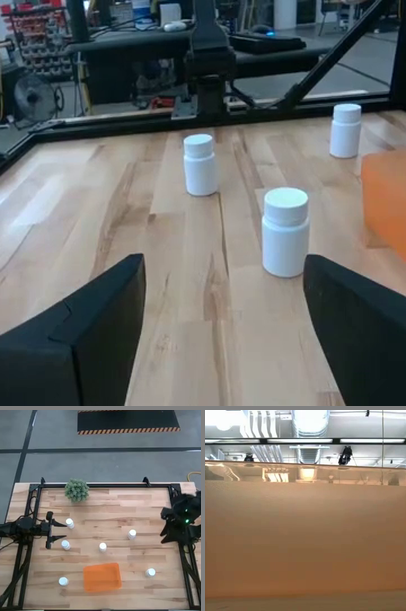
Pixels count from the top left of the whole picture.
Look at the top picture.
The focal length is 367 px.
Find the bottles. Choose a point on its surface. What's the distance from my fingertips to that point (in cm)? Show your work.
Where the fingertips would meet: at (226, 270), depth ≈ 11.0 cm
Bottles: at (286, 231), depth ≈ 30.3 cm
Forward = object depth - fingertip depth = 30.3 - 11.0 = 19.3 cm
Right of the fingertips ≈ 6.7 cm
Down from the fingertips ≈ 0.1 cm
Total distance = sqrt(forward^2 + right^2 + down^2) = sqrt(19.3^2 + 6.7^2 + 0.1^2) = 20.4 cm
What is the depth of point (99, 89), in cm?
104.7
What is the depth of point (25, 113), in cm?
288.3
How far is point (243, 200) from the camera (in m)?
0.43
